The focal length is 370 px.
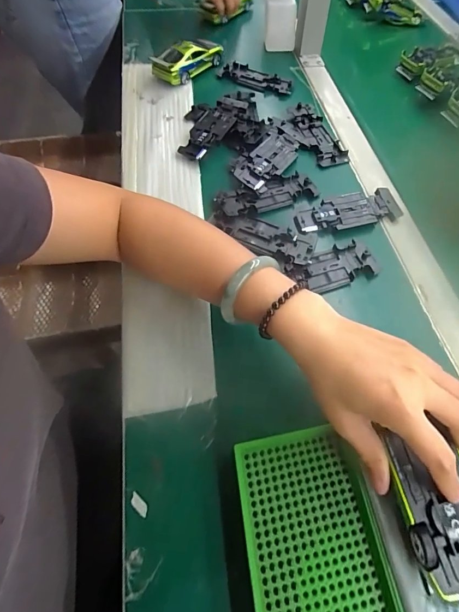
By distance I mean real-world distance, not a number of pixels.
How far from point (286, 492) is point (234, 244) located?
0.193 metres

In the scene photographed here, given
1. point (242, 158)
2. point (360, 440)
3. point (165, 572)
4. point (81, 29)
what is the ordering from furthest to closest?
point (81, 29)
point (242, 158)
point (165, 572)
point (360, 440)

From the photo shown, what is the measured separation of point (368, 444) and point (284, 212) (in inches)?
10.39

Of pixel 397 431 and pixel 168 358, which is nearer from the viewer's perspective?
pixel 397 431

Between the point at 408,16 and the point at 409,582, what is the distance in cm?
88.2

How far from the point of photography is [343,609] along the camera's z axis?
279 mm

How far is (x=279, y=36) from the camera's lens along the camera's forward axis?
623mm

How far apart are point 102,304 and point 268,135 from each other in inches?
15.49

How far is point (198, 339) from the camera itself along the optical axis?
37.9 cm

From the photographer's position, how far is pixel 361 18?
27.06 inches

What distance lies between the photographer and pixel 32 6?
1.984 ft

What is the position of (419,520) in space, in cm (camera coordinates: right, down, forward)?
(12.5, 13.3, 25.9)

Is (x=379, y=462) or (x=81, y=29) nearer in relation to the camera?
(x=379, y=462)

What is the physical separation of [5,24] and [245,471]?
84.0 centimetres

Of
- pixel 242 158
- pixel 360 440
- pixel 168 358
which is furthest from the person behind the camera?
pixel 242 158

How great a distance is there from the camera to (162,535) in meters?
0.312

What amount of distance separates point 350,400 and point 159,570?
177mm

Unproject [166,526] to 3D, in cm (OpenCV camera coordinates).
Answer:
(-4.2, 15.3, 31.5)

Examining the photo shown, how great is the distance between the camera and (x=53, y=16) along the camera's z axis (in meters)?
0.616

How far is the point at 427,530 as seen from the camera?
0.256 meters

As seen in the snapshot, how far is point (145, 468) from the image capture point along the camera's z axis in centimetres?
33.0

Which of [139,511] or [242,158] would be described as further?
[242,158]

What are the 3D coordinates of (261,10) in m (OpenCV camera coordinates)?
(0.086, -0.822, 0.890)
